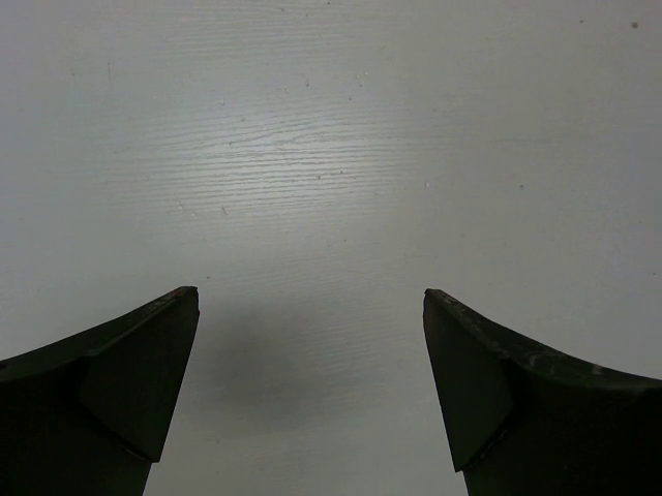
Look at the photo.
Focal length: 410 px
Can you tell how far the point at (213, 459) is from the camera (mm)?
321 millimeters.
please estimate depth for the point at (412, 464)
(in mm)
350 millimeters.
Tell me the distance from the viewpoint to the point at (125, 319). (in mm)
109 millimeters.
Tell me the distance from the viewpoint to the point at (418, 313). (in mm)
345 millimeters.
How far into the scene is the point at (424, 31), counting from the camera (mm)?
335 millimeters.
